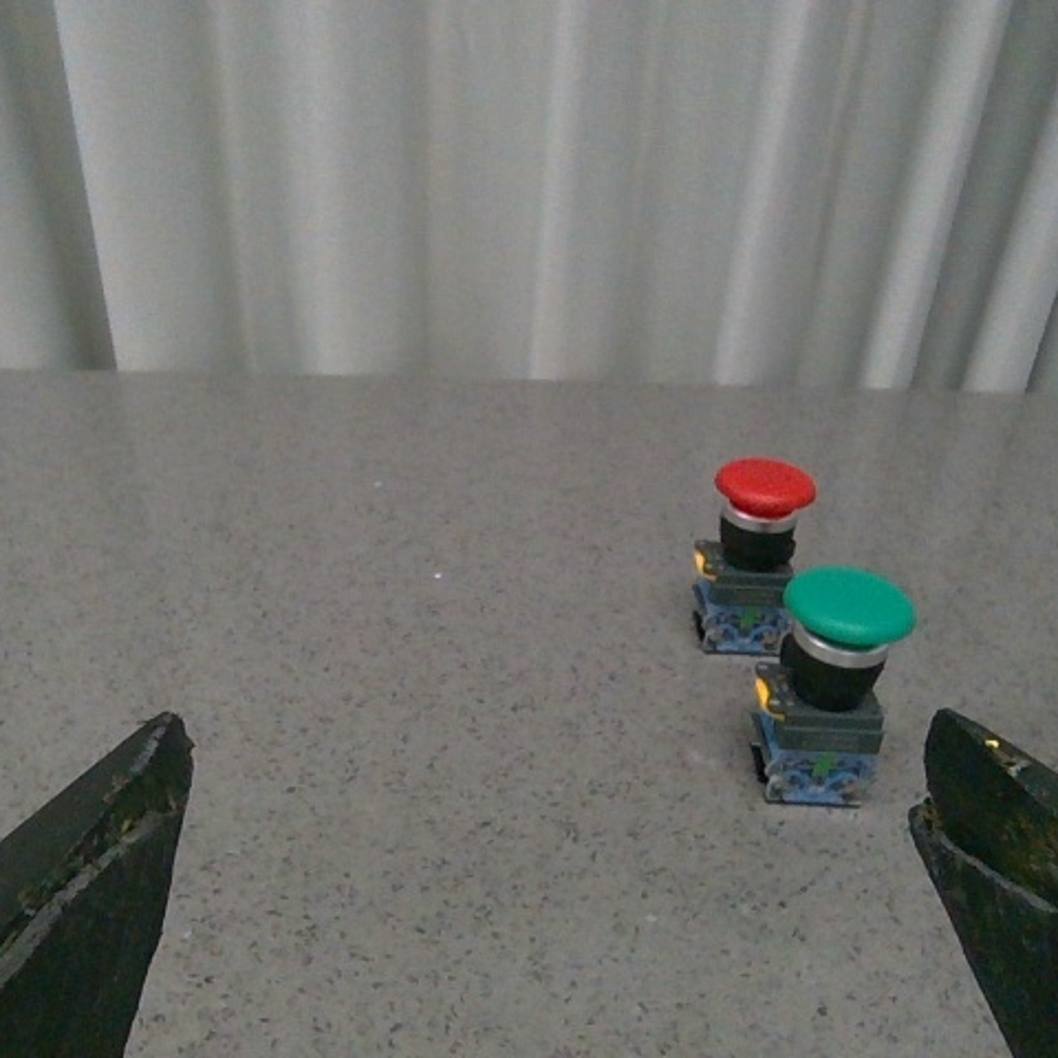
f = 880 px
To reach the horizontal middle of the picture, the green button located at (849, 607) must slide left.
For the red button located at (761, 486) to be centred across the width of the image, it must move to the left.
